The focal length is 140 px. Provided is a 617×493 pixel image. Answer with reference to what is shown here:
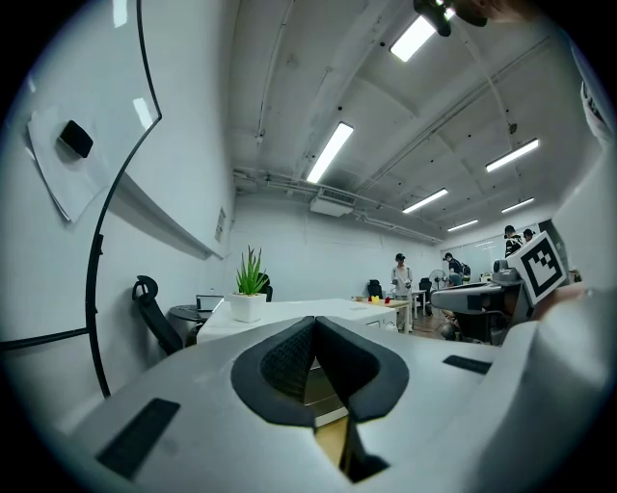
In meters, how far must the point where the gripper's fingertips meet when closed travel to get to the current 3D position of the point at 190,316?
1.401

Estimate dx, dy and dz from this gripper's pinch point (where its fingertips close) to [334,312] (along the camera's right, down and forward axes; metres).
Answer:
(0.044, 0.100, 0.208)

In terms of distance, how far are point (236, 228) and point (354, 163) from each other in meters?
2.873

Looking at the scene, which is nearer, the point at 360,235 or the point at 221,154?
the point at 221,154

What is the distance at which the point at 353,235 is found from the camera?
3.950 metres

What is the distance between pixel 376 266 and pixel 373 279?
408 mm

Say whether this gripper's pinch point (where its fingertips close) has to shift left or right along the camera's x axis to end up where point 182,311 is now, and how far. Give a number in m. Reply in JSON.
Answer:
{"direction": "left", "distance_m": 1.180}

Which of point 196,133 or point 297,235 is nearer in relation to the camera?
point 196,133

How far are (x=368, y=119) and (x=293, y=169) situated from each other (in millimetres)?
1673

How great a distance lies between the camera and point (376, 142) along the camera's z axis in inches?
85.77

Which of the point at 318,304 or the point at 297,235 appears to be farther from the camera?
the point at 297,235

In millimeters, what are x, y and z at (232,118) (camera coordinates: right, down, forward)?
(-1071, -1740, 1462)

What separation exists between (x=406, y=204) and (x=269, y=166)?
426.0 centimetres

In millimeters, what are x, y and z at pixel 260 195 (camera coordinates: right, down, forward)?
(-1229, -1223, 3330)

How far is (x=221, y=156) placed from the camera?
164.6 centimetres

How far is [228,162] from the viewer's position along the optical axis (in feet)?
6.715

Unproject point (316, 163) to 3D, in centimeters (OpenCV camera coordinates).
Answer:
(8.0, -127.5, 205.5)

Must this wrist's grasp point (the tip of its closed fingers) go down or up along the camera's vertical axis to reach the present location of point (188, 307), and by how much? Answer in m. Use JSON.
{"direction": "down", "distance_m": 0.584}

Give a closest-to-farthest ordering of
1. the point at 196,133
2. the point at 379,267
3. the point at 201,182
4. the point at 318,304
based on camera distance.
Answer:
the point at 318,304 < the point at 196,133 < the point at 201,182 < the point at 379,267

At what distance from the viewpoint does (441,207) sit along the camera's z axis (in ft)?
12.757

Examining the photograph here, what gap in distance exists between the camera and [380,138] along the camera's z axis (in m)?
2.070

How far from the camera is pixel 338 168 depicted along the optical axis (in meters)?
2.864

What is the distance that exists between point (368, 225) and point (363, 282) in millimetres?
1708

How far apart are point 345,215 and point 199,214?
3.500m

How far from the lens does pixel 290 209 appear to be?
3.511 metres

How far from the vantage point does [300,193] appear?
137.33 inches

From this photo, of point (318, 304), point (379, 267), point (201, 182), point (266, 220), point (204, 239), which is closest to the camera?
point (318, 304)
